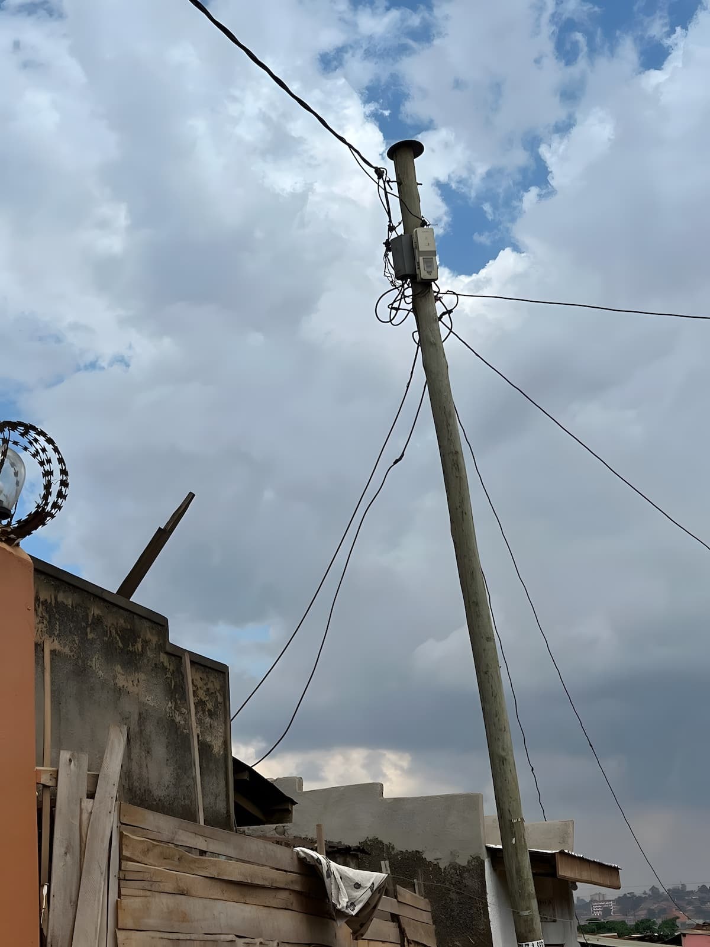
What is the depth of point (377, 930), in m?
10.086
